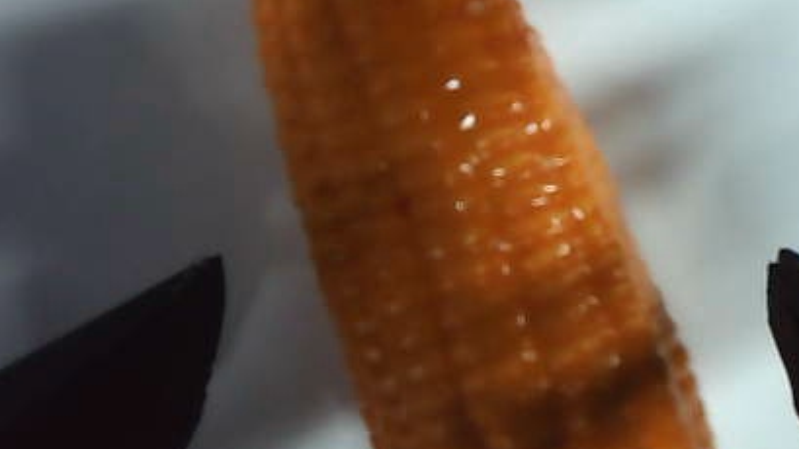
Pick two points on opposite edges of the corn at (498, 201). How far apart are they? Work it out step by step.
Real size ≈ 4.6 cm
Endpoints: (313, 259), (606, 168)
Size in pixels = sqrt((606 - 313)^2 + (259 - 168)^2) = 307 px
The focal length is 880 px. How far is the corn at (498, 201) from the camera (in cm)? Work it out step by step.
Distance = focal length * real size / size in pixels = 880 * 4.6 / 307 = 13.2 cm
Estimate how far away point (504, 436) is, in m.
0.120
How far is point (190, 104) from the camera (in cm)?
15.6
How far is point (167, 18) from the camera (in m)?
0.156
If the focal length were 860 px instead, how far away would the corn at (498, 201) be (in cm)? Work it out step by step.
Distance = focal length * real size / size in pixels = 860 * 4.6 / 307 = 12.9 cm
